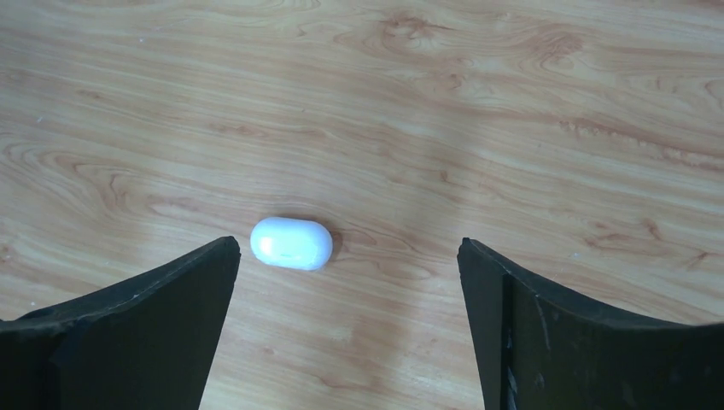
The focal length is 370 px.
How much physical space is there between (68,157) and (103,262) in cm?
10.4

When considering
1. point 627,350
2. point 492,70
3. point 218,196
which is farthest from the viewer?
point 218,196

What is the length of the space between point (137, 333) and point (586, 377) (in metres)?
0.09

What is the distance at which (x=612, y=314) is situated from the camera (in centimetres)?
6.9

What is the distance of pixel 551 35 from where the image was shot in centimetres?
28.4

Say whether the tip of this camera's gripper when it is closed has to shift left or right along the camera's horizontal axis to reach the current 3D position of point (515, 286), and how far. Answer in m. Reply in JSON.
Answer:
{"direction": "right", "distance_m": 0.046}

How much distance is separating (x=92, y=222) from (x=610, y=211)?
1.463 ft

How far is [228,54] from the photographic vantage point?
0.32m

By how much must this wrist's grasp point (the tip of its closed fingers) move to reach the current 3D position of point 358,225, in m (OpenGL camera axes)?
(0.006, 0.000, -0.157)

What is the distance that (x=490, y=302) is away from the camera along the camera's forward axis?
11.0 cm

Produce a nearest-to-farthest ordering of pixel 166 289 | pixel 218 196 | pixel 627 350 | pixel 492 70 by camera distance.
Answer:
pixel 627 350
pixel 166 289
pixel 492 70
pixel 218 196

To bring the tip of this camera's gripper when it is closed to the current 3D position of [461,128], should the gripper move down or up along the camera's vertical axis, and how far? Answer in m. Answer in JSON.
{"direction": "up", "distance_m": 0.078}

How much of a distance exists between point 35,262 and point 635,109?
54.0cm

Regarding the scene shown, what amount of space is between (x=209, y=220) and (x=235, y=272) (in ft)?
0.65

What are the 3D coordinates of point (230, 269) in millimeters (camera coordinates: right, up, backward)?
(-48, -25, -138)

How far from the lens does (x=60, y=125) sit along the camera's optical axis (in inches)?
13.37

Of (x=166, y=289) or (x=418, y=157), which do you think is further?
(x=418, y=157)

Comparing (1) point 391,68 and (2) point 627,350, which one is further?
(1) point 391,68

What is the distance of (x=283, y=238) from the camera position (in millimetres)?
288

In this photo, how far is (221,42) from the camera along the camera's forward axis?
318mm

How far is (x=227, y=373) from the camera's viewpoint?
0.32 metres

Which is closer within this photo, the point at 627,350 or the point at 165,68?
the point at 627,350

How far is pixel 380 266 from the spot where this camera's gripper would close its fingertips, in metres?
0.16

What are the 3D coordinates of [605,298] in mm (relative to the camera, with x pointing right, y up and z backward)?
(193, -75, -283)

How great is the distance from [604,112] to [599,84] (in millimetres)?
21

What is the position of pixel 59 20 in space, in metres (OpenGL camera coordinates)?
(-0.278, 0.169, -0.337)

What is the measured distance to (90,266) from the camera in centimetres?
33.9
